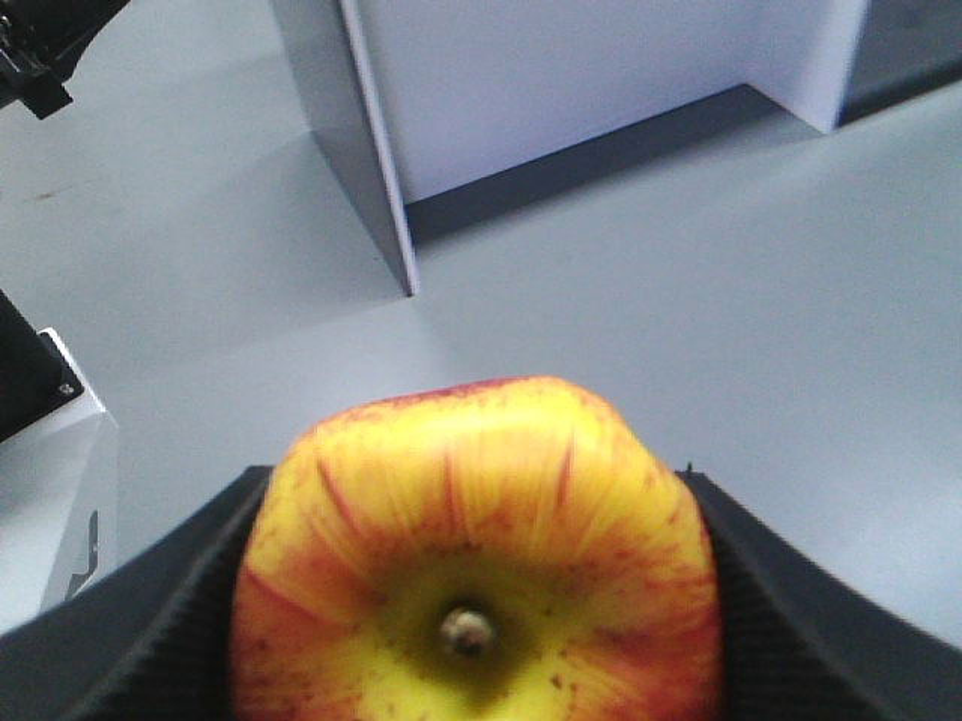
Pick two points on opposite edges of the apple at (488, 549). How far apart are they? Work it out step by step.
Actual size: about 6.0 cm
Edge pixels: (245, 549), (710, 549)
Size in the image = 710 - 245 = 465 px
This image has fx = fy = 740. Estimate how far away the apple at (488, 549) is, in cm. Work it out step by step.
Distance from the camera = focal length * actual size / size in the image = 740 * 6.0 / 465 = 9.5 cm
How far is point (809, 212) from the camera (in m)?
1.737
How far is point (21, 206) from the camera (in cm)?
204.7
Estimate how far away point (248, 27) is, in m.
2.651
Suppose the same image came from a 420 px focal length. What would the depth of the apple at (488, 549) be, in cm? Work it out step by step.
Distance from the camera = focal length * actual size / size in the image = 420 * 6.0 / 465 = 5.4 cm
